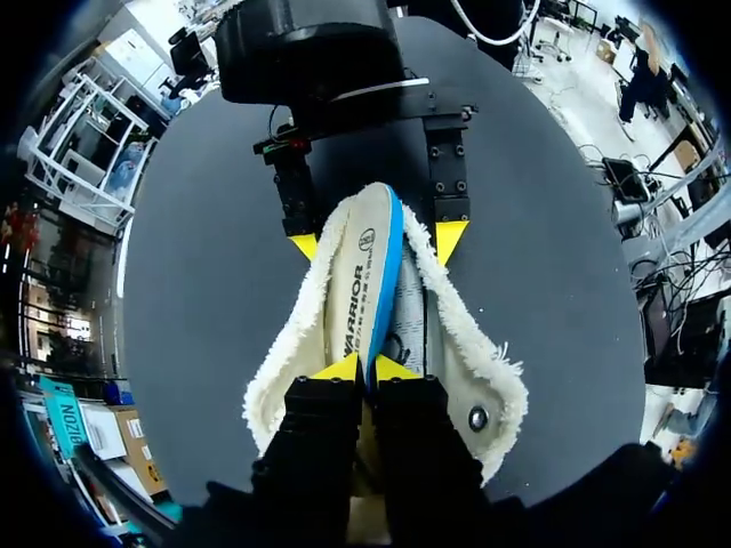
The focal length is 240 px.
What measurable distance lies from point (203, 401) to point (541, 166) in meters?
0.407

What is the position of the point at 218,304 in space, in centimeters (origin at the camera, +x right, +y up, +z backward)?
(-14.5, -3.5, -20.1)

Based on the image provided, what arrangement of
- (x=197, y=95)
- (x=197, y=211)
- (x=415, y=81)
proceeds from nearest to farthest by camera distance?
(x=415, y=81), (x=197, y=211), (x=197, y=95)

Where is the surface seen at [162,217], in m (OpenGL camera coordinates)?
(-0.314, 0.078, -0.265)

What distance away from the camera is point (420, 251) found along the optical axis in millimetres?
118

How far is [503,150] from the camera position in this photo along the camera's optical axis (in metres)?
0.175

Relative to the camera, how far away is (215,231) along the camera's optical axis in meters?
0.223

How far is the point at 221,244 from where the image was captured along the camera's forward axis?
0.216 metres

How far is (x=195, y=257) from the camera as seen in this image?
0.731 ft

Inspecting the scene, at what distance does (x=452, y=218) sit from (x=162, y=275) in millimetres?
339

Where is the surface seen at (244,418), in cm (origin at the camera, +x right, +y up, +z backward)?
(-11.0, -13.4, -16.5)

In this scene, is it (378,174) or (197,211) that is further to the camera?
(197,211)

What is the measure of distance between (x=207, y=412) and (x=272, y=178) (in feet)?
0.844

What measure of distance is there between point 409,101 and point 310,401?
130 mm

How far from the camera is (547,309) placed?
141mm

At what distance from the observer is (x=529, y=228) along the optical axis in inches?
6.17

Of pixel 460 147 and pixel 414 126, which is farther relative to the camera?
pixel 414 126

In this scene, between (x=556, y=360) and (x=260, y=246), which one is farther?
(x=260, y=246)

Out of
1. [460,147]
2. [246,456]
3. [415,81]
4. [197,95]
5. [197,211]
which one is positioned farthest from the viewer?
[197,95]

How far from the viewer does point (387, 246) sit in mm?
107

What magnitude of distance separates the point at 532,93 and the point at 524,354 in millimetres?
296

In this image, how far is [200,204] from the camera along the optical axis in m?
0.242

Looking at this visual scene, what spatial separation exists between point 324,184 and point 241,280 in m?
0.115
